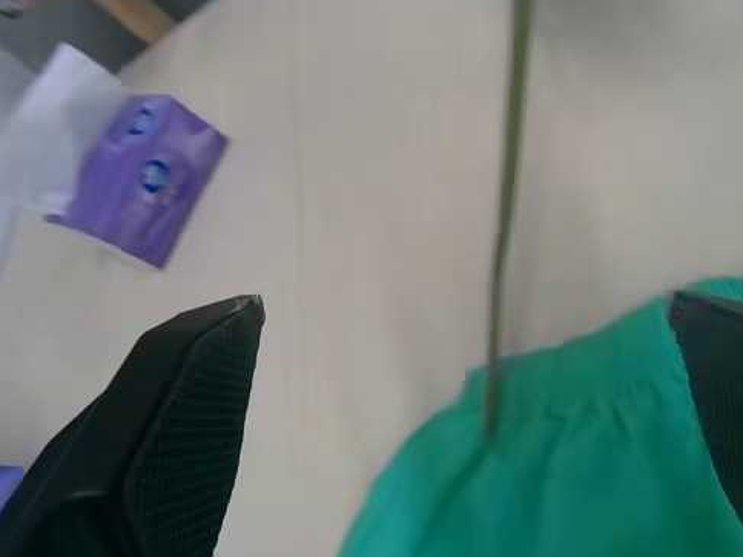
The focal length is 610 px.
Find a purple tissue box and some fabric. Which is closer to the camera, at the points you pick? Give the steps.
Purple tissue box: at (148, 169), depth: about 42.8 cm
Fabric: at (591, 514), depth: about 20.4 cm
Depths: 20.4 < 42.8
Closer: fabric
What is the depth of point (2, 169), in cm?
39.6
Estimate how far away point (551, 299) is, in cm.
27.0
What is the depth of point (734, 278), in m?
0.223
